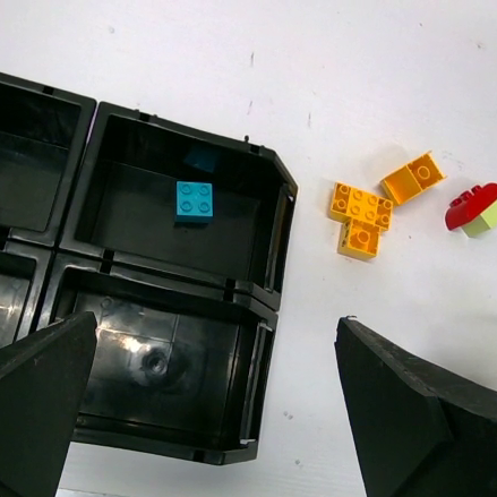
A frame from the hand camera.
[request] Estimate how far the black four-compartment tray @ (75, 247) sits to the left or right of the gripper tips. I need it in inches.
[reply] 4 inches left, roughly.
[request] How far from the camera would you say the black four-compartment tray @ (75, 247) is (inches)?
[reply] Its depth is about 12 inches.
